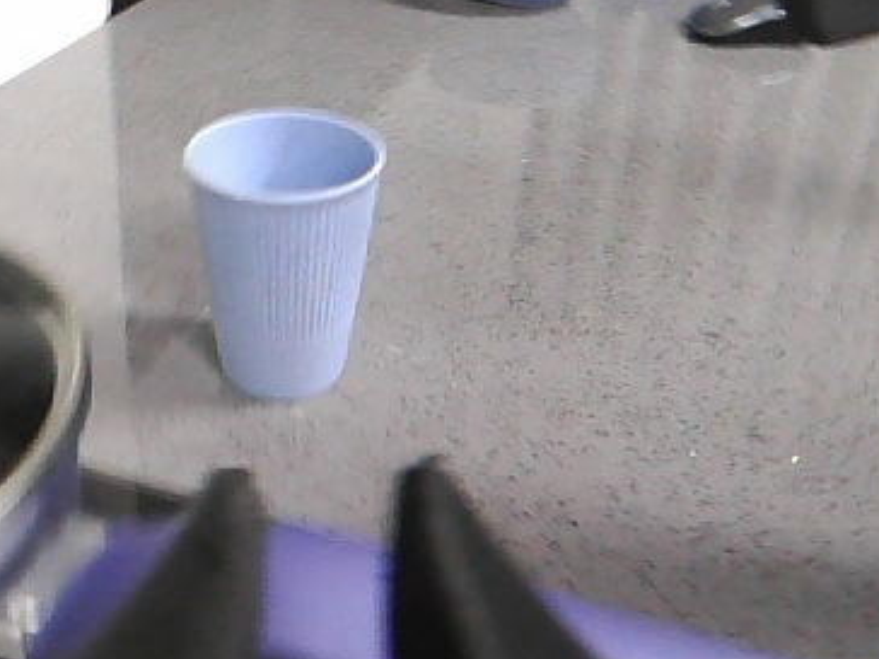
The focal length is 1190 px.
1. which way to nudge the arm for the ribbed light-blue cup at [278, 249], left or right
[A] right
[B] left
[B] left
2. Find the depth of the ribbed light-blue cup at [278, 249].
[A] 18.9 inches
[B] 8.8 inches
[A] 18.9 inches
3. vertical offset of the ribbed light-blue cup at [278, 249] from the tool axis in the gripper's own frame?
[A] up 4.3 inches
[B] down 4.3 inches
[B] down 4.3 inches
